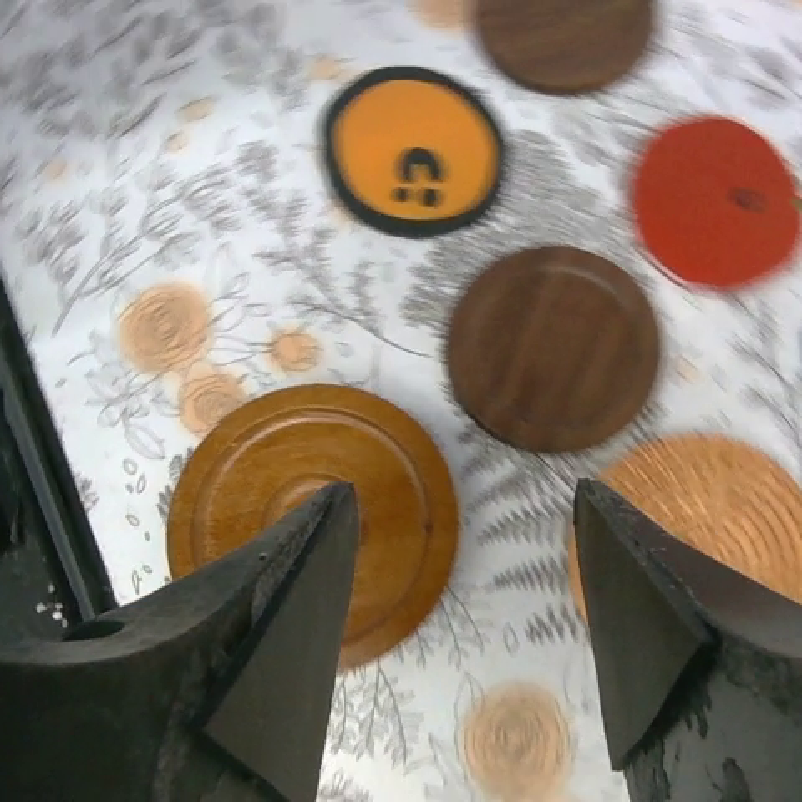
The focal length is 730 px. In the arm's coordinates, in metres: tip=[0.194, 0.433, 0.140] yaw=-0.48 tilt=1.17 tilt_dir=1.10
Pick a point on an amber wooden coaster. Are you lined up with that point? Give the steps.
Amber wooden coaster: pixel (403, 518)
Where the gripper would land if lowered straight down: (470, 557)
Offset right in the image ≈ -0.026 m
Offset up in the image ≈ 0.013 m
Image right, in the arm's axes = (cos(yaw), sin(yaw)) = (cos(-0.48), sin(-0.48)) = (0.887, -0.462)
Image up, in the arm's axes = (-sin(yaw), cos(yaw)) = (0.462, 0.887)
Move = offset right * image right + offset up * image up = -0.026 * (0.887, -0.462) + 0.013 * (0.462, 0.887) = (-0.017, 0.024) m
New position = tip + move = (0.194, 0.433) + (-0.017, 0.024) = (0.177, 0.457) m
Length of the move = sqrt((-0.017)^2 + 0.024^2) = 0.029 m
Lined up (within 0.02 m)? 0.029 >= 0.02, so no
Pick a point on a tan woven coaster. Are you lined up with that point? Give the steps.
Tan woven coaster: pixel (724, 510)
Where the gripper would land if lowered straight down: (470, 557)
Offset right in the image ≈ 0.097 m
Offset up in the image ≈ 0.017 m
Image right, in the arm's axes = (cos(yaw), sin(yaw)) = (cos(-0.48), sin(-0.48)) = (0.887, -0.462)
Image up, in the arm's axes = (-sin(yaw), cos(yaw)) = (0.462, 0.887)
Move = offset right * image right + offset up * image up = 0.097 * (0.887, -0.462) + 0.017 * (0.462, 0.887) = (0.094, -0.030) m
New position = tip + move = (0.194, 0.433) + (0.094, -0.030) = (0.288, 0.403) m
Length of the move = sqrt(0.094^2 + (-0.030)^2) = 0.099 m
Lined up (within 0.02 m)? 0.099 >= 0.02, so no
